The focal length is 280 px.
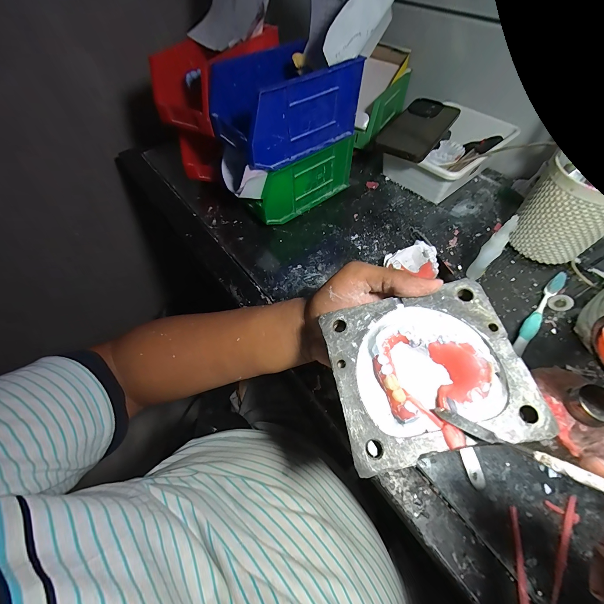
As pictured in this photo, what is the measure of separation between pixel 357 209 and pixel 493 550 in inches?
15.99

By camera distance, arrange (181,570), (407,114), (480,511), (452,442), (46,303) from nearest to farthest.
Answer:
(452,442) → (181,570) → (480,511) → (407,114) → (46,303)

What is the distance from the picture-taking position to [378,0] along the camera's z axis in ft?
0.870

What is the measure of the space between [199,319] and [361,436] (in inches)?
8.04

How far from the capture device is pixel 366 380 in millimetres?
201

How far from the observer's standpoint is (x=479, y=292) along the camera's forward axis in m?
0.212

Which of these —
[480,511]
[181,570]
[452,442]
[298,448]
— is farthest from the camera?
[298,448]

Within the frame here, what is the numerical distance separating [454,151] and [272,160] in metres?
0.324

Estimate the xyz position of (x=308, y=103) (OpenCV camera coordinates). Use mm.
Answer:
(7, -225, 312)

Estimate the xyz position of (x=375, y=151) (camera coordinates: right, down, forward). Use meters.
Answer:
(0.125, -0.257, 0.470)

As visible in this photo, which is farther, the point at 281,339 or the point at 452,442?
the point at 281,339

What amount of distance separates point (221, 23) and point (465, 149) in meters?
0.403

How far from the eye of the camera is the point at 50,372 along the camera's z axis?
264mm

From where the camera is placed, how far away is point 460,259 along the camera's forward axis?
1.218 ft

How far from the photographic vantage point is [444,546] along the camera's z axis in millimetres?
220

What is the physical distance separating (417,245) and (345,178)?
6.78 inches

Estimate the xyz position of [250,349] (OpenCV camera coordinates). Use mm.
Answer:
(-51, 47, 275)

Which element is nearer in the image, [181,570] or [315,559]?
[181,570]

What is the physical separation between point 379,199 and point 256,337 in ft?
1.017

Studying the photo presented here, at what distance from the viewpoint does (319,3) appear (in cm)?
31.5

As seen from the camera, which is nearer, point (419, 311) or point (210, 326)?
point (419, 311)

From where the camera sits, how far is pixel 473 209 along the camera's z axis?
41.8cm

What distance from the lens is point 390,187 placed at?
1.491 ft
